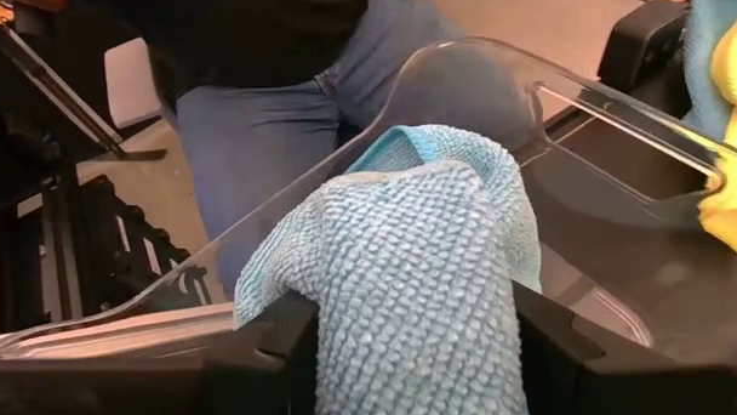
depth from camera for the blue towel at pixel <404, 256>
Answer in centimetres.
Approx. 7.5 centimetres
Measure the blue towel at pixel <404, 256> to the surface at <87, 141>, straight line. Answer in centimetres.
Approx. 200.8 centimetres
Between the surface at <627, 310> and the surface at <87, 141>, how much farther out is the latter? Answer in centimetres.
Approx. 145.7 centimetres
What's the range from the camera to the surface at <432, 310>? Answer in centimetres.
Approx. 7.0 centimetres
